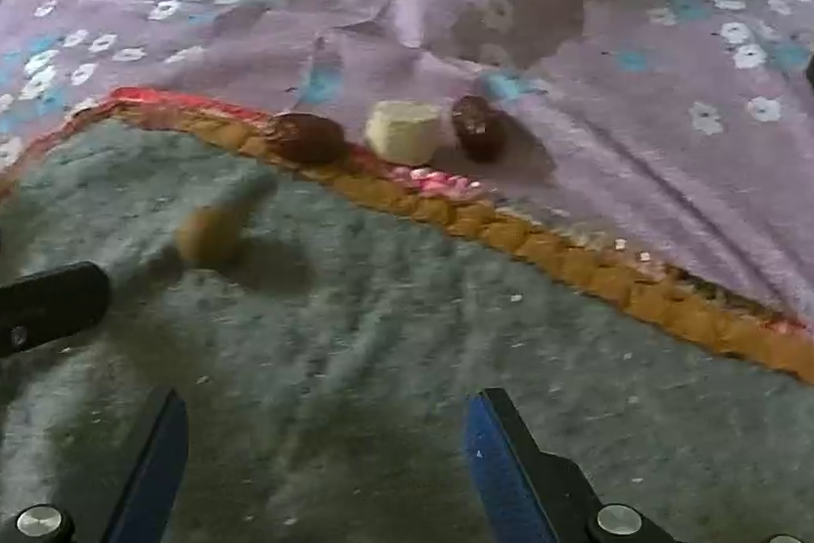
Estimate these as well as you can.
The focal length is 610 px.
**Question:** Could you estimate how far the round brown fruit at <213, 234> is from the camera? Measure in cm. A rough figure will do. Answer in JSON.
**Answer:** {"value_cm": 20}

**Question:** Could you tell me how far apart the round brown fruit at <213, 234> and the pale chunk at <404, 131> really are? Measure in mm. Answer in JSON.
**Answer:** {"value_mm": 75}

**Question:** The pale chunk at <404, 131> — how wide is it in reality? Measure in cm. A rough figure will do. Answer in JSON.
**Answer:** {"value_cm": 3}

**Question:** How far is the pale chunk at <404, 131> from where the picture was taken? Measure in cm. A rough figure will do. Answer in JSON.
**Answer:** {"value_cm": 21}

